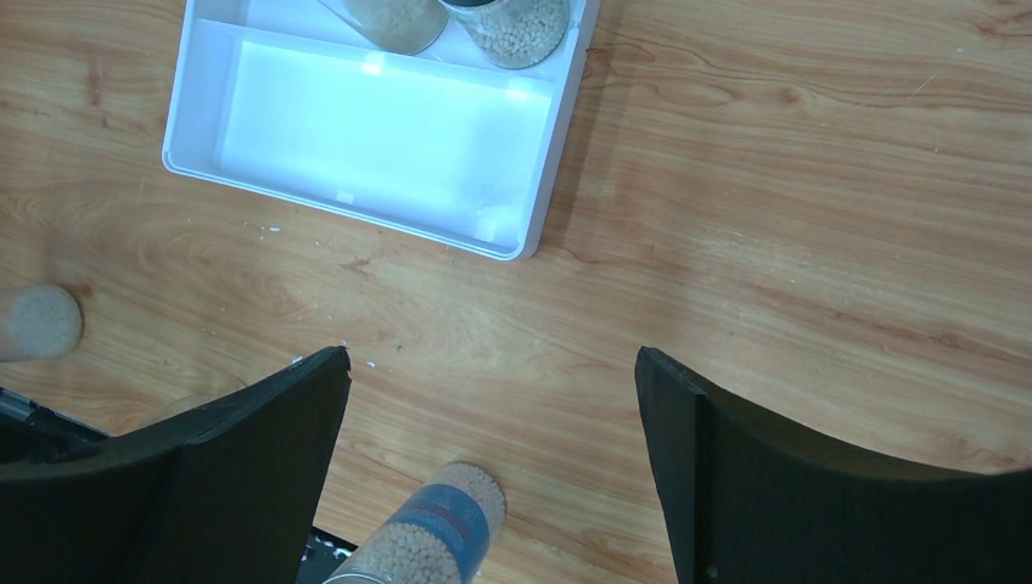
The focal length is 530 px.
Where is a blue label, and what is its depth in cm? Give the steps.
Location: (442, 510)
Edge pixels: (411, 496), (485, 554)
Span in the image = sqrt((485 - 411)^2 + (554 - 496)^2) = 94 px
Real span: about 5.4 cm
Distance = focal length * real span / span in the image = 530 * 5.4 / 94 = 30.4 cm
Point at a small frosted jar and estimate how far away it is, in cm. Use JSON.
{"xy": [514, 27], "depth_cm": 27.7}
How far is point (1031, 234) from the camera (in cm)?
27.1
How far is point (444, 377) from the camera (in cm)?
36.2
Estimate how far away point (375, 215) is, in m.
0.351
